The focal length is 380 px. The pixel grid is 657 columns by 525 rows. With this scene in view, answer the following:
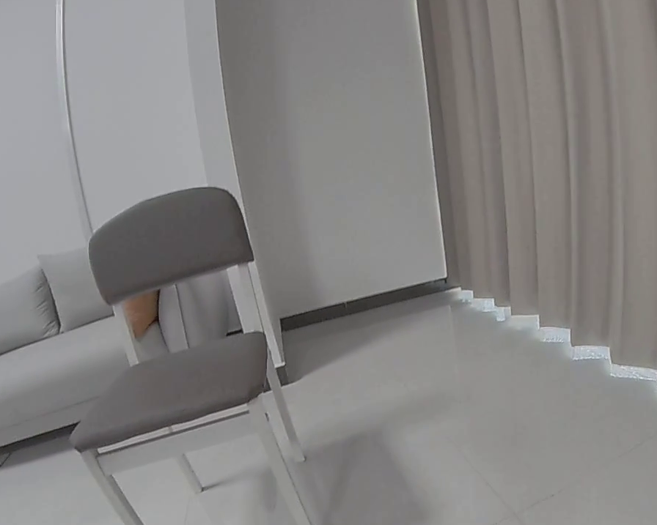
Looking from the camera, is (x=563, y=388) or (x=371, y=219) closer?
(x=563, y=388)

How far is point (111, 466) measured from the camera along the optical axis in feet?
2.015

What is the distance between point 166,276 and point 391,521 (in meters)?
0.781

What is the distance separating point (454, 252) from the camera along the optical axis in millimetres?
2292

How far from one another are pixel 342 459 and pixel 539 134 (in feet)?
4.564

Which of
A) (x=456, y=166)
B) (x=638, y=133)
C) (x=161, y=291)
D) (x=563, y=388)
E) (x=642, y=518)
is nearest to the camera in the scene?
(x=642, y=518)

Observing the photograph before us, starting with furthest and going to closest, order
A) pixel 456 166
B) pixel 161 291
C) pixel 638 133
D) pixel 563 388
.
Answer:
pixel 456 166 > pixel 161 291 > pixel 563 388 > pixel 638 133

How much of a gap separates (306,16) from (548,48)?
1412 mm

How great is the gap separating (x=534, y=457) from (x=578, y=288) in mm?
726

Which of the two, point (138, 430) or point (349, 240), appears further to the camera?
point (349, 240)

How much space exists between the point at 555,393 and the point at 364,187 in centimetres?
160.4

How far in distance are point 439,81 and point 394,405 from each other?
183.6cm

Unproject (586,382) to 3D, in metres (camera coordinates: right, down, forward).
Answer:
(0.867, 0.386, 1.043)

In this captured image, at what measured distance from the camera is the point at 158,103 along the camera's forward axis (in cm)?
205.5

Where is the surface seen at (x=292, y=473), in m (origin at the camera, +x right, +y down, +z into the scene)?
(-0.132, 0.596, 1.013)

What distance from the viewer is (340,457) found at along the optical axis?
3.384 feet

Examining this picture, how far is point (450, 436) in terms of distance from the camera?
0.981 m

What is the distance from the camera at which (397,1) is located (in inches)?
86.30

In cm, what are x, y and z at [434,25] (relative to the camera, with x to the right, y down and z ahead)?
(52.5, -139.7, 204.8)

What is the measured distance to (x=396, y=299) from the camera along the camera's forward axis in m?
2.389

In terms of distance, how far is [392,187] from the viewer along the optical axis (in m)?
2.311

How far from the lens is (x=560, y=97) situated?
1.249m

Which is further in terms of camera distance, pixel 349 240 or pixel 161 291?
pixel 349 240
